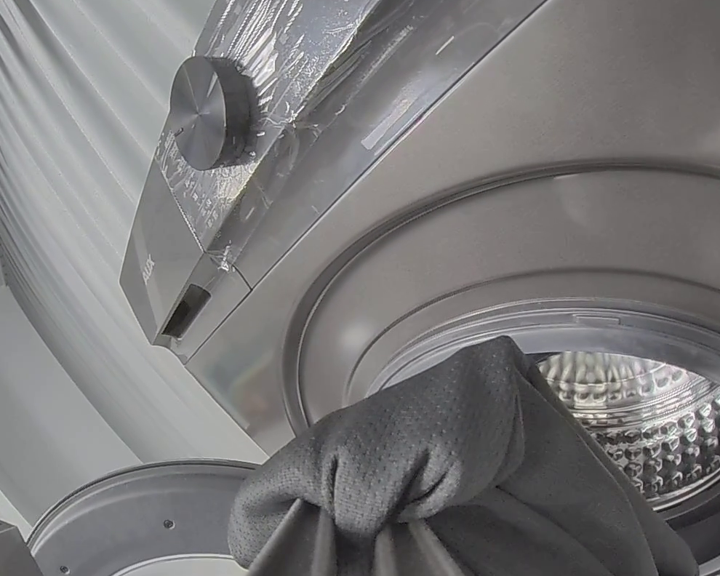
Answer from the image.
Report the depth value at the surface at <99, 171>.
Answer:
1.177 metres
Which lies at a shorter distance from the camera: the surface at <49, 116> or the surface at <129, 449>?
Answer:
The surface at <49, 116>
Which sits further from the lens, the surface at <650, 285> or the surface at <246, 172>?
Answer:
The surface at <246, 172>
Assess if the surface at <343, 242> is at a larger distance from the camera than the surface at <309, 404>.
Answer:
Nope
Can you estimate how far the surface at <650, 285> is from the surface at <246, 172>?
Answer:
0.204 metres
